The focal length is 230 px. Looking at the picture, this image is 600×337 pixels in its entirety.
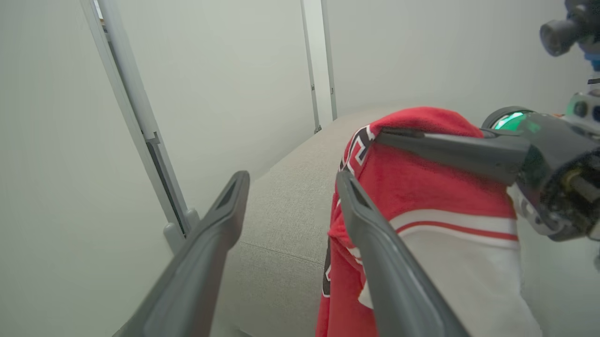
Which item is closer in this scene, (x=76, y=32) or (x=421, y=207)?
(x=421, y=207)

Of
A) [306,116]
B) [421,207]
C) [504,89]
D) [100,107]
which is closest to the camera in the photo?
[421,207]

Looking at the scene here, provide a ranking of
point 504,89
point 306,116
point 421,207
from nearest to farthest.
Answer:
point 421,207 < point 504,89 < point 306,116

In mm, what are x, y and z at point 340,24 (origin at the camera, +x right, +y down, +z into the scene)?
(206, -686, 1142)

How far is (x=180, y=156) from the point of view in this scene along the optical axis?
70.2cm

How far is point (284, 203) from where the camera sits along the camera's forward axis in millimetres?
453

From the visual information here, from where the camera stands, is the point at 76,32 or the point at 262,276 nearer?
the point at 262,276

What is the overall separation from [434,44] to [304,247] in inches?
43.80

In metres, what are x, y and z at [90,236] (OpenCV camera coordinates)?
(-0.478, 0.174, 0.504)

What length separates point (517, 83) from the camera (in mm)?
945

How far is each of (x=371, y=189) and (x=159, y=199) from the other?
2.219 ft

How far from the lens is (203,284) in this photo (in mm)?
64

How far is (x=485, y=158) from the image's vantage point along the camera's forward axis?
12.3cm

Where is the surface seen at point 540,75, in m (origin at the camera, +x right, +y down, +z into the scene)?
(0.998, -0.356, 0.896)

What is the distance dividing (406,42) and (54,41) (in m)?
1.217

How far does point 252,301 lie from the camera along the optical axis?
40.6 cm

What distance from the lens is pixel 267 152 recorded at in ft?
3.645

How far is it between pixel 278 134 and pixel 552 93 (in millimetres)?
1209

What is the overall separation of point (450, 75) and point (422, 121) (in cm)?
116.1

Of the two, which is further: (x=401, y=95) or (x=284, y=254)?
(x=401, y=95)

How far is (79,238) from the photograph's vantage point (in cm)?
48.5

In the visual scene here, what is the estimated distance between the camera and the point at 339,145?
678 mm

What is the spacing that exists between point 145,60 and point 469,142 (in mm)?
732
